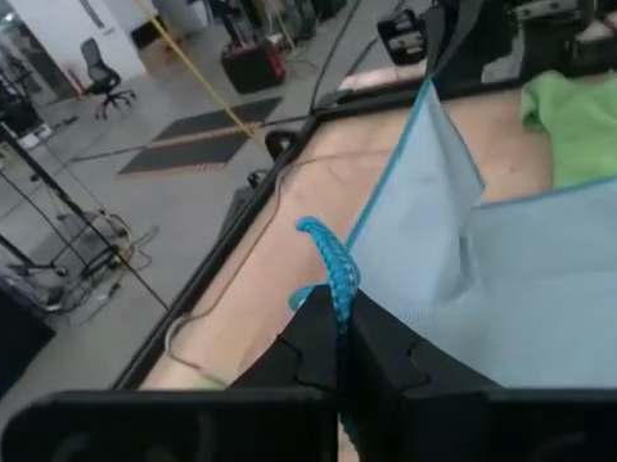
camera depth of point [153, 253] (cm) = 244.4
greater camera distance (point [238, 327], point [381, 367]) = point [238, 327]
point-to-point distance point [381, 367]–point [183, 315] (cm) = 48.0
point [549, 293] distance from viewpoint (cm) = 34.5
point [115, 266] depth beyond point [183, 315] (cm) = 200.5
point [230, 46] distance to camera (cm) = 395.7
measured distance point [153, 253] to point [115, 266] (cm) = 28.9
